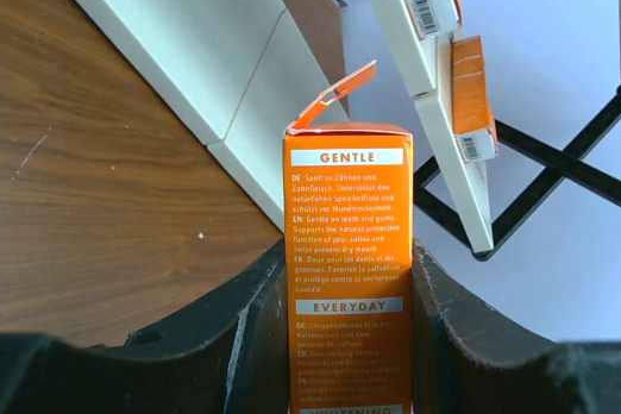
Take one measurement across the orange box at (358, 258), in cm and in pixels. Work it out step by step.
Real size ≈ 3.1 cm
Endpoints: (287, 258), (411, 258)
Size in the image = 411 − 287 = 124 px
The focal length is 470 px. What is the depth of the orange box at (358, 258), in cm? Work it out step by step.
Distance = focal length × real size ÷ size in the image = 470 × 3.1 ÷ 124 = 11.8 cm
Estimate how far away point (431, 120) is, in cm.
38.6
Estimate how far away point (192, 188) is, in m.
0.424
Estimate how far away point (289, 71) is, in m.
0.575
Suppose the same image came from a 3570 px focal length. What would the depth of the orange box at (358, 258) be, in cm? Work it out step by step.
Distance = focal length × real size ÷ size in the image = 3570 × 3.1 ÷ 124 = 89.2 cm
